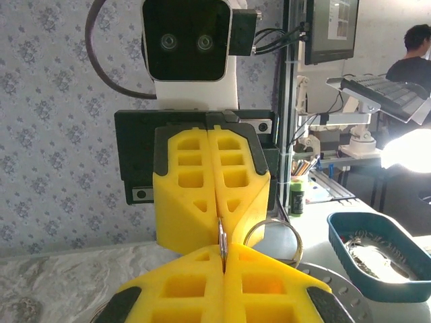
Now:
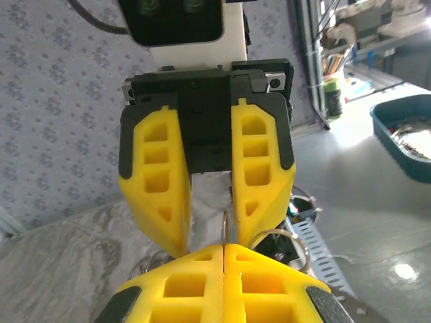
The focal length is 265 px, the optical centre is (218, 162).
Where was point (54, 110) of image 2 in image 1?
[24, 142]
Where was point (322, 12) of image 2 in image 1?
[299, 124]
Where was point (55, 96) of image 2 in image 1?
[32, 129]
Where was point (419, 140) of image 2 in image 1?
[366, 255]
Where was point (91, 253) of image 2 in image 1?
[1, 313]
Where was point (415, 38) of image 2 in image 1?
[367, 162]
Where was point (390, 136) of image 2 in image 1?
[343, 245]
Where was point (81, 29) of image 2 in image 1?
[83, 79]
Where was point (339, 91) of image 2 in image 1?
[302, 192]
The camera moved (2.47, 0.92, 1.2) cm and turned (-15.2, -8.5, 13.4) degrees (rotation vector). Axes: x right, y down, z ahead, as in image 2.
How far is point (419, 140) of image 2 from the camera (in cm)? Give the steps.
Match in image 1: (366, 255)
Lens distortion: small
With the camera's turn undone = (366, 255) rotated by (15.2, 8.5, -13.4) degrees = (426, 144)
Disparity in x = 426 − 419 = 7 px, too small to triangulate
Depth by eye ≈ 56.4 cm
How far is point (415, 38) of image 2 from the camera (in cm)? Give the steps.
Match in image 1: (367, 162)
Lens distortion: small
With the camera's turn undone = (367, 162) rotated by (15.2, 8.5, -13.4) degrees = (421, 40)
Disparity in x = 421 − 415 = 6 px, too small to triangulate
Depth by eye ≈ 101.5 cm
